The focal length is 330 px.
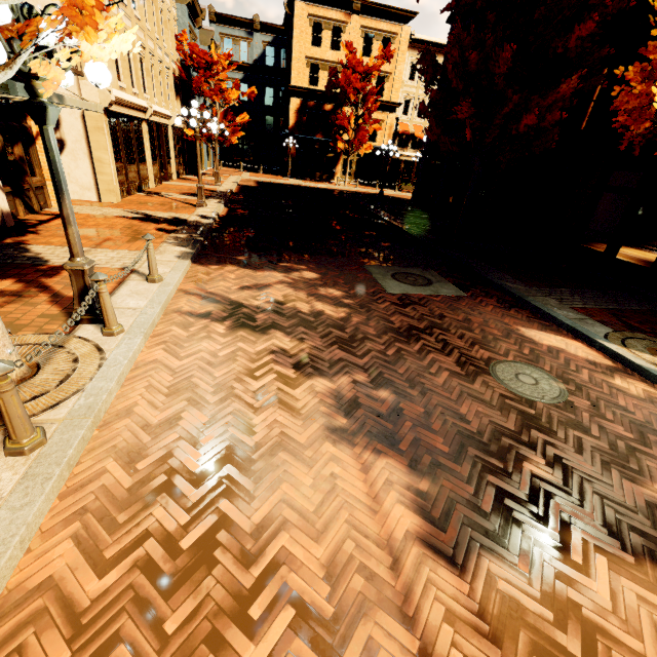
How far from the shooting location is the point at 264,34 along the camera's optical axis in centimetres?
3809

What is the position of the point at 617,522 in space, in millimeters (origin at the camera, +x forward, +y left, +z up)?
(2955, -2600, -1741)

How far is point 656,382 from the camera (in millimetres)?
5164

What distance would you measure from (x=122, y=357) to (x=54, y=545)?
216cm

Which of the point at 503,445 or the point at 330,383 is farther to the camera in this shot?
the point at 330,383

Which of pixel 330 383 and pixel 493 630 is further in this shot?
pixel 330 383

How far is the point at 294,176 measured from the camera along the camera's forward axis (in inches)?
1389

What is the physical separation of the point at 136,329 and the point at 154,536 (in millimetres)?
3048

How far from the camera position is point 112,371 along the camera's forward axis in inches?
149

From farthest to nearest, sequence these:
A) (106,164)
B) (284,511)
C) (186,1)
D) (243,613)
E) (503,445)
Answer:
(186,1) → (106,164) → (503,445) → (284,511) → (243,613)

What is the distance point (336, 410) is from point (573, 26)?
1162 cm

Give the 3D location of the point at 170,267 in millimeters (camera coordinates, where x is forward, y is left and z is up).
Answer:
(6992, 3354, 1300)

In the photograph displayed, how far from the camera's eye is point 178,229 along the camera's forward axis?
992cm

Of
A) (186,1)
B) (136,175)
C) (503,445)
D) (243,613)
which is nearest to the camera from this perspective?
(243,613)

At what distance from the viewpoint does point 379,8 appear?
2986cm

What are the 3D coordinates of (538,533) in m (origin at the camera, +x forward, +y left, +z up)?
(2.77, -1.77, -1.73)

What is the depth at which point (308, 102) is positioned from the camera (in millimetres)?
32500

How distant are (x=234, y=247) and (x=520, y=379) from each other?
7742mm

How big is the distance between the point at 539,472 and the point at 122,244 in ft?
30.6

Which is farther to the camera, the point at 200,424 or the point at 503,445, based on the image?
the point at 503,445

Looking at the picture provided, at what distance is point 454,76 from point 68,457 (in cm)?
1200

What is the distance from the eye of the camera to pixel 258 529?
8.36ft

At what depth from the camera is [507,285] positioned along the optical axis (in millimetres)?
8492
